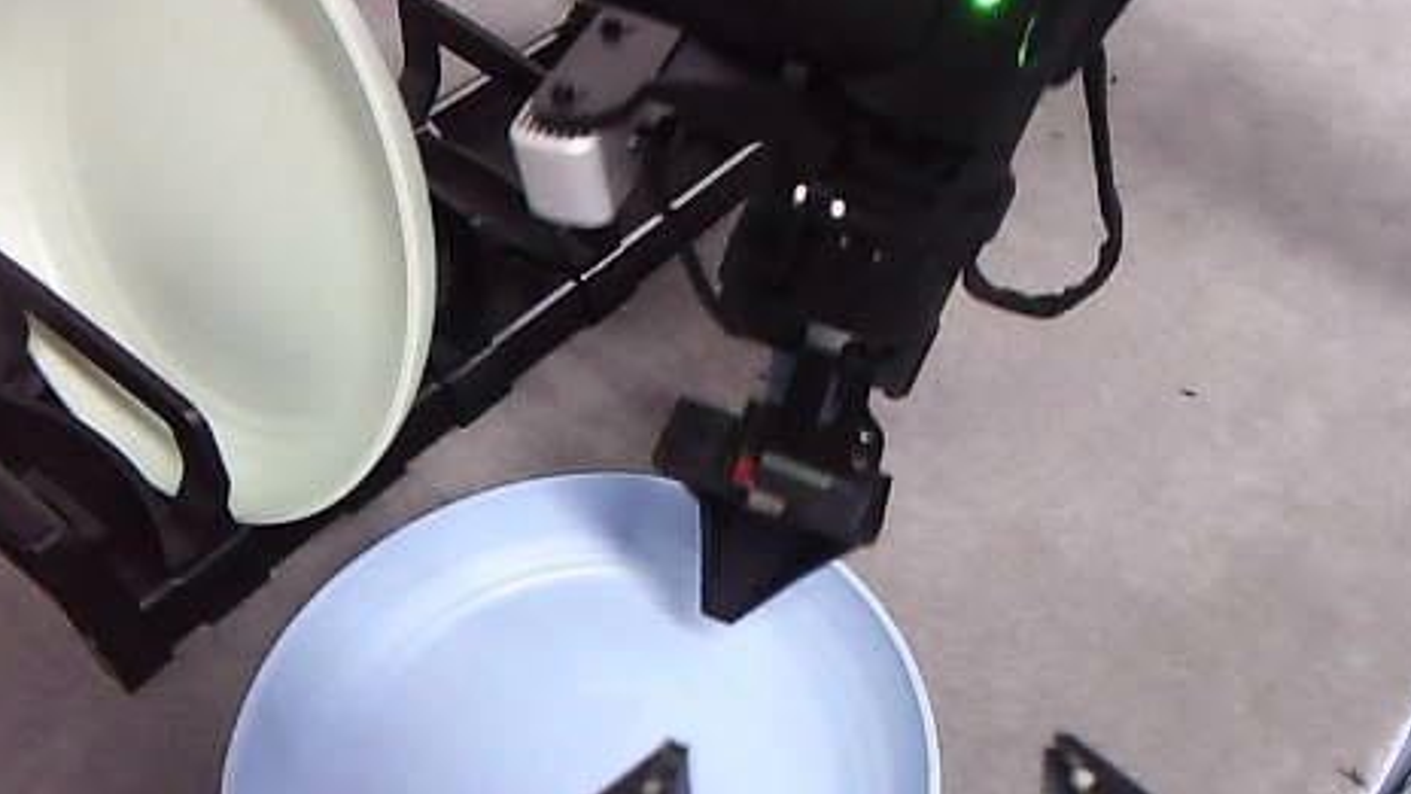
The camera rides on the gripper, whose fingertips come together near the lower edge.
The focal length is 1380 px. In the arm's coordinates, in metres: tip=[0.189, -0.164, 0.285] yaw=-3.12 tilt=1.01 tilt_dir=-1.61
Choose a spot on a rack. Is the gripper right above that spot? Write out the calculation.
Rack: at (138, 564)
Where the gripper would land: below the picture
Offset right in the picture: about -0.198 m
Offset up in the picture: about 0.183 m
Picture right, in the arm's axes = (cos(yaw), sin(yaw)) = (cos(-3.12), sin(-3.12)) = (-1.000, -0.022)
Picture up, in the arm's axes = (-sin(yaw), cos(yaw)) = (0.022, -1.000)
Move = offset right * picture right + offset up * picture up = -0.198 * (-1.000, -0.022) + 0.183 * (0.022, -1.000) = (0.202, -0.179) m
New position = tip + move = (0.189, -0.164) + (0.202, -0.179) = (0.391, -0.343) m
Length of the move = sqrt(0.202^2 + (-0.179)^2) = 0.270 m
Lined up (within 0.02 m)? 0.270 >= 0.02, so no
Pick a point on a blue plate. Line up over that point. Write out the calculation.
Blue plate: at (512, 649)
Where the gripper would land: below the picture
Offset right in the picture: about -0.087 m
Offset up in the picture: about 0.170 m
Picture right, in the arm's axes = (cos(yaw), sin(yaw)) = (cos(-3.12), sin(-3.12)) = (-1.000, -0.022)
Picture up, in the arm's axes = (-sin(yaw), cos(yaw)) = (0.022, -1.000)
Move = offset right * picture right + offset up * picture up = -0.087 * (-1.000, -0.022) + 0.170 * (0.022, -1.000) = (0.091, -0.168) m
New position = tip + move = (0.189, -0.164) + (0.091, -0.168) = (0.280, -0.332) m
Length of the move = sqrt(0.091^2 + (-0.168)^2) = 0.191 m
Lined up before the move (within 0.02 m)? 0.191 >= 0.02, so no
